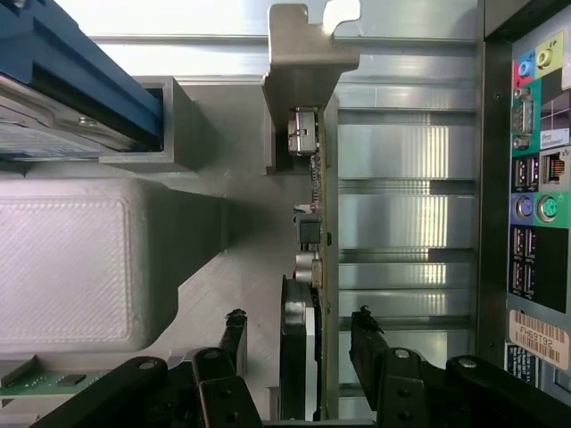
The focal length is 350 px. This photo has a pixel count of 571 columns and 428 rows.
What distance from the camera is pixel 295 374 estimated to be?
12.1 centimetres

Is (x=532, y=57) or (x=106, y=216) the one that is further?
(x=532, y=57)

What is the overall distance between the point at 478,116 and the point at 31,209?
203mm

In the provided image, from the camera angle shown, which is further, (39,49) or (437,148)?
(437,148)

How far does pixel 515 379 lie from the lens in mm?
89

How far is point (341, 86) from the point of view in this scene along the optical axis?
0.650ft

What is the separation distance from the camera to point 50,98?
0.086m

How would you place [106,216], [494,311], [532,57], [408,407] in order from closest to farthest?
[106,216], [408,407], [532,57], [494,311]

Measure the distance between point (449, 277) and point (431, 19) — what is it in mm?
148

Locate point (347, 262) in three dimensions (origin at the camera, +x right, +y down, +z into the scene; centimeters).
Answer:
(3.6, 2.6, 20.3)

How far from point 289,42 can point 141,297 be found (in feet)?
0.188

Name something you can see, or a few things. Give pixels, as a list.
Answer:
- on-edge gpu (329, 214)

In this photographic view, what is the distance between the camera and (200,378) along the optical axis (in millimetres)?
90

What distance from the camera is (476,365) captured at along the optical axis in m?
0.097

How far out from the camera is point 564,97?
0.150 meters

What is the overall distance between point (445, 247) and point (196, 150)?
5.93 inches

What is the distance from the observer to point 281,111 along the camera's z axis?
0.115 m

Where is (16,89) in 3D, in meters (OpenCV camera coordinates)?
(-0.061, -0.029, 0.079)
